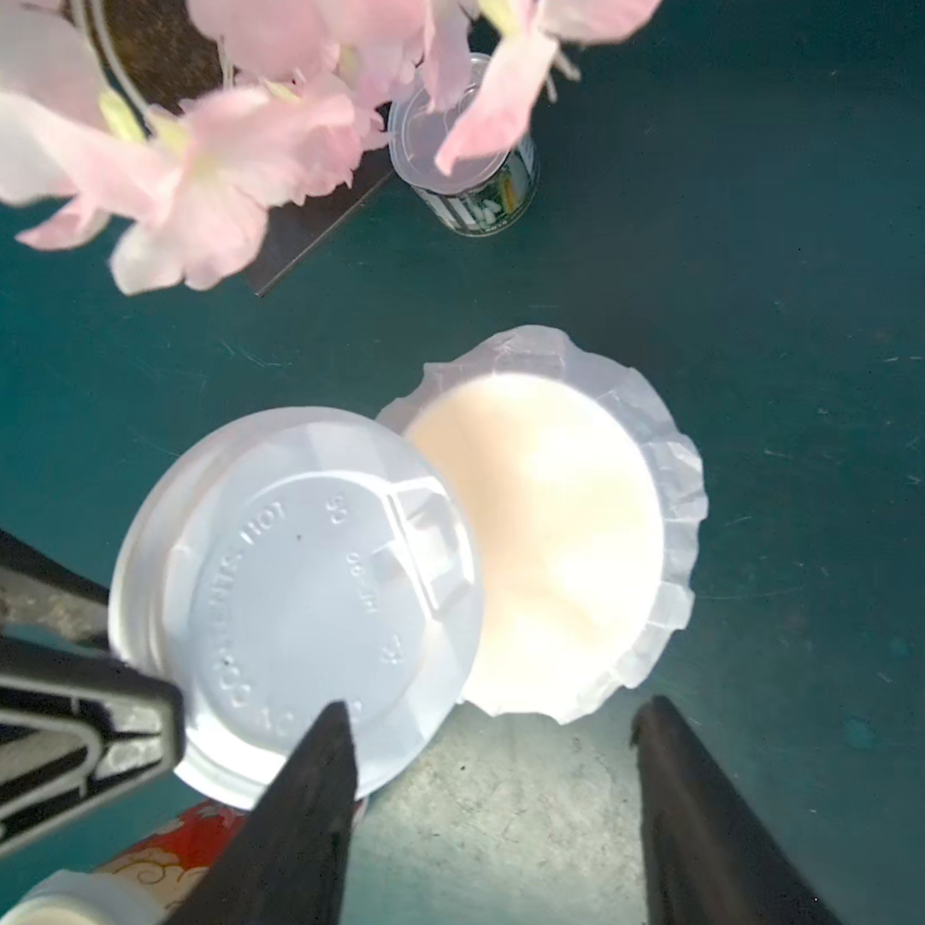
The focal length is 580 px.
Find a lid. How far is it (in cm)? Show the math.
Pixel: (297, 592)
Edge pixels: (212, 433), (389, 779)
Apparent size = √((389 - 212)² + (779 - 433)²) = 389 px
Physical size ≈ 8.1 cm
Depth = focal length · physical size / apparent size = 580 · 8.1 / 389 = 12.1 cm
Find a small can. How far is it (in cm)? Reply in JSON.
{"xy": [480, 197], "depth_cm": 31.9}
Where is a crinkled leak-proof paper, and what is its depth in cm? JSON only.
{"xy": [537, 350], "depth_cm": 18.0}
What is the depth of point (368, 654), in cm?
13.1
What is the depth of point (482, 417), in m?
0.183
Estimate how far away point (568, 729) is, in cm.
33.1
